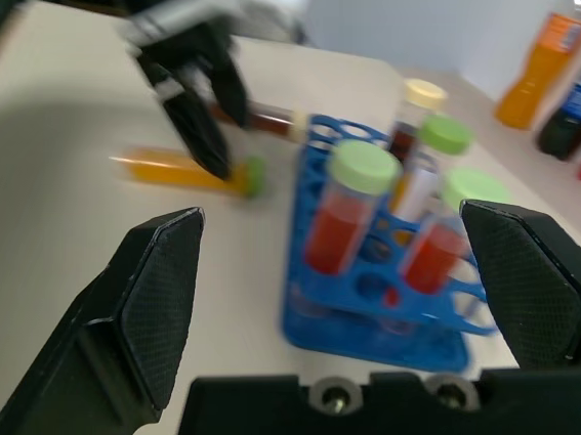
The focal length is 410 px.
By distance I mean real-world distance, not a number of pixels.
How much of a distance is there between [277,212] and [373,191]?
15.7 centimetres

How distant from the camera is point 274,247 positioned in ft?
0.999

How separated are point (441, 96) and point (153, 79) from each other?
0.697ft

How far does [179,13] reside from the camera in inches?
9.73

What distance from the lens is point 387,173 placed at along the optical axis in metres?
0.188

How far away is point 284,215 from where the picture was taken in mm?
336

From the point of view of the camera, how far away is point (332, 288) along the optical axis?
0.727ft

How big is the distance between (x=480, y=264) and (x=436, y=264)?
0.131 meters

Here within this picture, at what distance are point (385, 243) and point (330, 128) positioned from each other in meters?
0.165

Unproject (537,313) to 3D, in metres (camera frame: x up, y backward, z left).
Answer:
(-0.018, -0.072, -0.045)

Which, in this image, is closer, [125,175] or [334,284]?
[334,284]

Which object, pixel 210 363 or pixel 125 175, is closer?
pixel 210 363

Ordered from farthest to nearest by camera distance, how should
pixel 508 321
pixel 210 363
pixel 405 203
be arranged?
pixel 405 203 → pixel 210 363 → pixel 508 321

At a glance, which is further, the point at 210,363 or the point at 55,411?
the point at 210,363

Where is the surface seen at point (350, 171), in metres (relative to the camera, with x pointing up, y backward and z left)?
(0.022, -0.191, -0.029)

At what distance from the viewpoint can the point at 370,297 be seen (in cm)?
23.3

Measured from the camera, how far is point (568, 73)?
61.9 centimetres

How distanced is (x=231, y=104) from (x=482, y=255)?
0.859 ft

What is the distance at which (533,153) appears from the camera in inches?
24.08

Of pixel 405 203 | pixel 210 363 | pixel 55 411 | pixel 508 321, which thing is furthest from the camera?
pixel 405 203

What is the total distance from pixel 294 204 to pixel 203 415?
0.295 metres

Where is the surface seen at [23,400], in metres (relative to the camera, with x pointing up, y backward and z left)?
(-0.024, -0.052, 0.034)

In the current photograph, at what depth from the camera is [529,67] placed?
2.075ft
